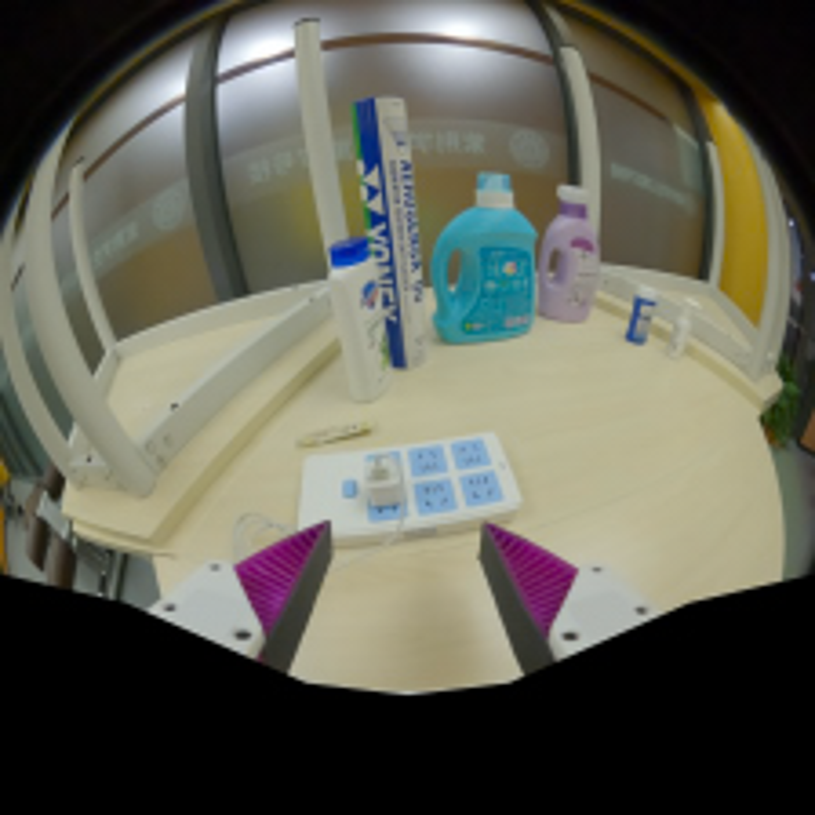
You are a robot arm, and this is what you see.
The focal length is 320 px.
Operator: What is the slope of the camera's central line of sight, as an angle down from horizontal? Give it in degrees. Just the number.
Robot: 41
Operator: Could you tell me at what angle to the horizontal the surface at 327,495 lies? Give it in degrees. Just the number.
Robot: 2
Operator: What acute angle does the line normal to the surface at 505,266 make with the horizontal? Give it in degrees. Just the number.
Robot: 4
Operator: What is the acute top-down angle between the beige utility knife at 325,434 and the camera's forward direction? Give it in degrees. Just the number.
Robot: 83
